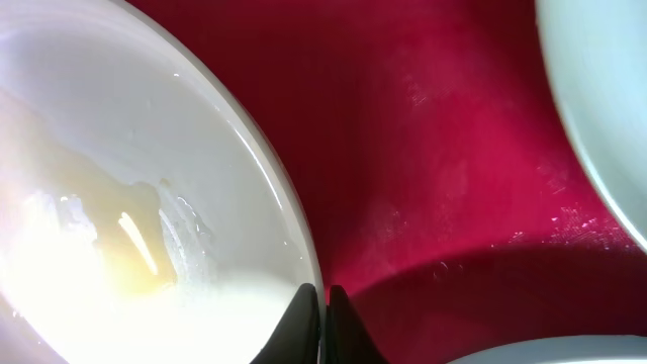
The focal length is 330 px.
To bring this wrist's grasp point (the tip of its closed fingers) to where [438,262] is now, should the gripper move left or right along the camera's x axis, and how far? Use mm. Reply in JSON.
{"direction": "right", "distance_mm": 34}

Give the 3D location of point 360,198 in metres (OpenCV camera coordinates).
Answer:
(0.012, 0.005, 0.096)

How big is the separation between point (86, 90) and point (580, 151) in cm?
14.2

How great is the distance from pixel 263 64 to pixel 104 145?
0.212 ft

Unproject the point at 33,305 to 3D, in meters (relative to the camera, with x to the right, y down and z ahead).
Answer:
(-0.133, 0.058, 0.151)

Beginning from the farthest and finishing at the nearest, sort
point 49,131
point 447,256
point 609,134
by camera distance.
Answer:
1. point 49,131
2. point 447,256
3. point 609,134

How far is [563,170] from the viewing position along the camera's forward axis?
80 millimetres

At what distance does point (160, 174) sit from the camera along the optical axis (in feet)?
0.359

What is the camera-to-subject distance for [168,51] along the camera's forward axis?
0.097 meters

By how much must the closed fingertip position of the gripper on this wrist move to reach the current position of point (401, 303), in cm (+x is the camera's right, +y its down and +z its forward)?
(2.5, 0.3, 0.7)

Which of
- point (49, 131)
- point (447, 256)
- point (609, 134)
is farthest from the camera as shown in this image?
point (49, 131)

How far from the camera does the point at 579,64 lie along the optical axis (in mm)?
67

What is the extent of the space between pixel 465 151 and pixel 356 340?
2.13 inches

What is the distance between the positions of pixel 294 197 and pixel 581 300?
0.083 meters

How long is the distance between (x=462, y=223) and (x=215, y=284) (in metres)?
0.084

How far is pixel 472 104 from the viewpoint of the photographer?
3.22 inches

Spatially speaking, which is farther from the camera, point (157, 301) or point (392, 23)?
point (157, 301)

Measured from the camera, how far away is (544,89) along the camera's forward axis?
0.077 m

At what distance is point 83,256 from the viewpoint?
131mm

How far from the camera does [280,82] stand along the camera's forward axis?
9.3cm

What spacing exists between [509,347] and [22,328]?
0.210 metres

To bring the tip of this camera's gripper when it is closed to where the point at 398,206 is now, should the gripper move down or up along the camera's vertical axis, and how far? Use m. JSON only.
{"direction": "up", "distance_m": 0.027}

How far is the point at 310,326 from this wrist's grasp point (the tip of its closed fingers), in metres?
0.023

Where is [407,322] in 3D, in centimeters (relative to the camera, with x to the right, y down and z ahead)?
(2.7, 4.4, 10.2)

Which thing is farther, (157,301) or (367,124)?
(157,301)

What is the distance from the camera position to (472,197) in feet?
0.288

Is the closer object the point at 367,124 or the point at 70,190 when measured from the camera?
the point at 367,124
